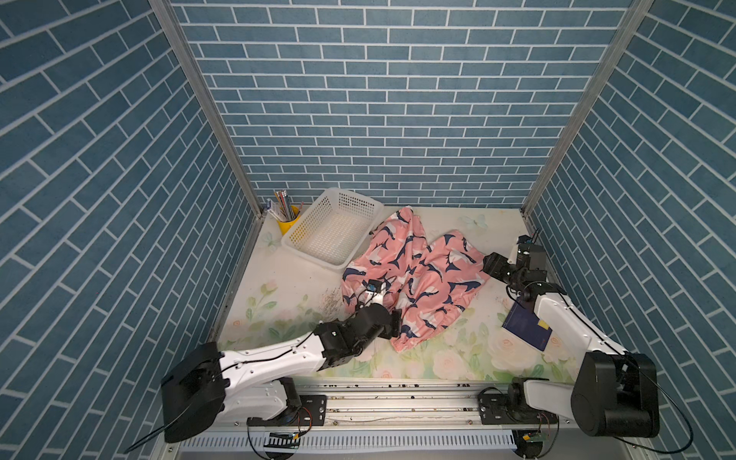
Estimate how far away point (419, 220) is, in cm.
115.9
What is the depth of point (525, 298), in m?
0.638
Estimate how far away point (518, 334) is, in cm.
88.3
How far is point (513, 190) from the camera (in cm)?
118.5
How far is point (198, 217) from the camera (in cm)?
86.3
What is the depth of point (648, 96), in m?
0.704
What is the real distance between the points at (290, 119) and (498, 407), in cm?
106.2
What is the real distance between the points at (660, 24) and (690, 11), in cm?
7.3
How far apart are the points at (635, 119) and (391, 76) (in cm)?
66.9
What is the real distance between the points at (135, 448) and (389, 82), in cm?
95.6
